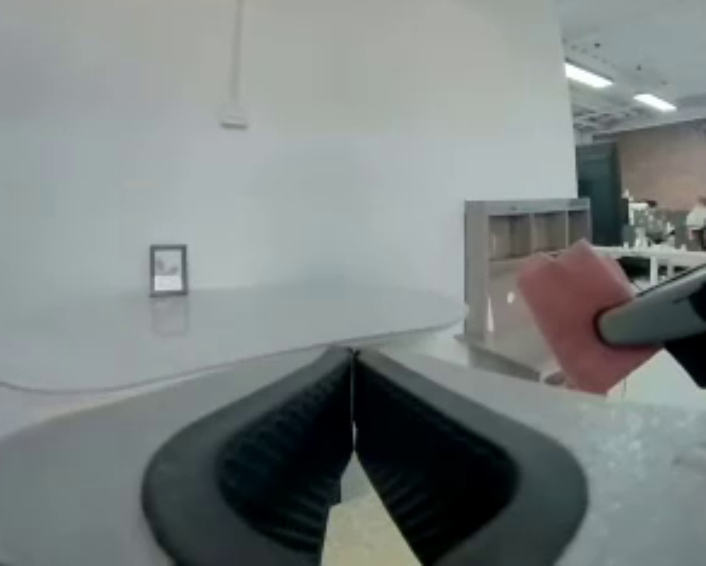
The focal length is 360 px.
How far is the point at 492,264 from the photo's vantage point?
1.604 meters

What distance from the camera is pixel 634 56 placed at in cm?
301.5

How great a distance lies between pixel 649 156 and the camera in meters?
4.584

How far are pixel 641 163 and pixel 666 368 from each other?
4055 millimetres

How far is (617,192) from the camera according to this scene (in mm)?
2115

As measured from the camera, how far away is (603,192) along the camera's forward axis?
218.3cm

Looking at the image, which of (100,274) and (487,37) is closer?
(100,274)

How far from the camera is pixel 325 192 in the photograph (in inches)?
50.97

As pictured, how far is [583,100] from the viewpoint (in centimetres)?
402.2

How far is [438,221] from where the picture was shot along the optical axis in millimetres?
1555

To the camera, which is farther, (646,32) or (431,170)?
(646,32)

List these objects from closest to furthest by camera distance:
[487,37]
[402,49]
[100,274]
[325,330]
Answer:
[325,330]
[100,274]
[402,49]
[487,37]

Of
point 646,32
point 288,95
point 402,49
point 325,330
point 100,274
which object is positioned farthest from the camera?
point 646,32

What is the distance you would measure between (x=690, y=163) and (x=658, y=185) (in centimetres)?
59.1

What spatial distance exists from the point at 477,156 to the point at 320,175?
0.819 meters

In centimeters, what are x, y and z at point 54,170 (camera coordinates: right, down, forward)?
(-91.5, -28.4, 89.1)

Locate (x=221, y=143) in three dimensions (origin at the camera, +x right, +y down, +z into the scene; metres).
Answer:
(-0.443, -0.443, 1.100)

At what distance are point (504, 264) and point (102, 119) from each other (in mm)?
1754

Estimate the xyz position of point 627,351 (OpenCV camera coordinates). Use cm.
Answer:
(17.9, 5.5, 21.7)

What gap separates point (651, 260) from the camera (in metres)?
3.363

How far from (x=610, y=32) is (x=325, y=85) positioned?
3.397 meters

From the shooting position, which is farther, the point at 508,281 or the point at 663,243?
the point at 663,243

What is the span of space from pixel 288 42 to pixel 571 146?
1857mm
